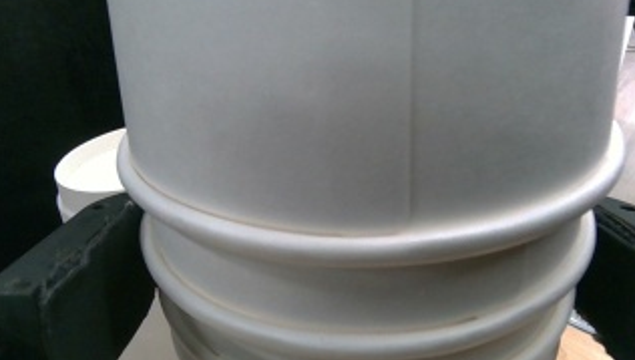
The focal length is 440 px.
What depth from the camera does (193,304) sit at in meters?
0.06

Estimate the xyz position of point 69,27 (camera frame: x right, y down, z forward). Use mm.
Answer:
(-587, -361, 1025)

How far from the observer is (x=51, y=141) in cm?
108.0

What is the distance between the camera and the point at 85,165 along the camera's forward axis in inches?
6.14

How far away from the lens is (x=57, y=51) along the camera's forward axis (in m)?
1.02

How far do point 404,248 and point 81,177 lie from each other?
5.05 inches

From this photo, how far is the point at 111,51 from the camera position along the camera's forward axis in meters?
1.10

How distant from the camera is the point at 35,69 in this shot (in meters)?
1.01

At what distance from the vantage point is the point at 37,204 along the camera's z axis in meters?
1.10

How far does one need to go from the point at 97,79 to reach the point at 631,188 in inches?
75.86

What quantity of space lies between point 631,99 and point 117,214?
3074 millimetres

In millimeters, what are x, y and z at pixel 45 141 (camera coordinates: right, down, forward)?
(-675, -95, 1071)

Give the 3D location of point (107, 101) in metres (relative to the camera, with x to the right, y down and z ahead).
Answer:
(-0.549, -0.205, 1.134)

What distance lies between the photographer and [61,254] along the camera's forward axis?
0.07 metres

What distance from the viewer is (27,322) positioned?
0.06 metres
